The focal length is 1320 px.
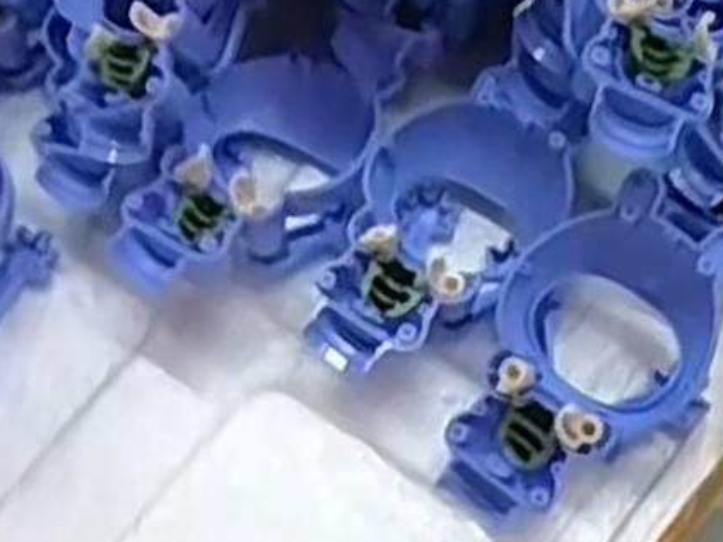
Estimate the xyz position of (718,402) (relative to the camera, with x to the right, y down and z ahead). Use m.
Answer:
(0.105, 0.038, 0.379)

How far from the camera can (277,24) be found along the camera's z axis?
1.417ft

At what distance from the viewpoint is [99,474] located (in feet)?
1.279

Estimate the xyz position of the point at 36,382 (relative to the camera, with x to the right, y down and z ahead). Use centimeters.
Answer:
(-10.0, 3.4, 41.0)

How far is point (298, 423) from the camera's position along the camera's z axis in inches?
15.46

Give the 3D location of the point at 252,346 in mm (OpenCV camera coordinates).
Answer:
(-33, 23, 404)

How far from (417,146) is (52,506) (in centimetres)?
15.4

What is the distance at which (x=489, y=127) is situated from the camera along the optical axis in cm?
40.6

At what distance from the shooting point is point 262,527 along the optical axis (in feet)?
1.239

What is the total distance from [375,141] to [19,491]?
14.9 centimetres

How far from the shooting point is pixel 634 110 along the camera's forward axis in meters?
0.343

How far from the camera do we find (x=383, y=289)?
1.249 feet

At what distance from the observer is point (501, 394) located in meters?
0.364

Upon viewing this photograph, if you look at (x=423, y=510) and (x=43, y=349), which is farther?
(x=43, y=349)

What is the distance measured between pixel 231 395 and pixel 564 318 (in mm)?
104

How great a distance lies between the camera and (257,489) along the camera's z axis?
383mm

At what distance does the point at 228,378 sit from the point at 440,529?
3.14 inches

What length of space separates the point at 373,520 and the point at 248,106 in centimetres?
13.8
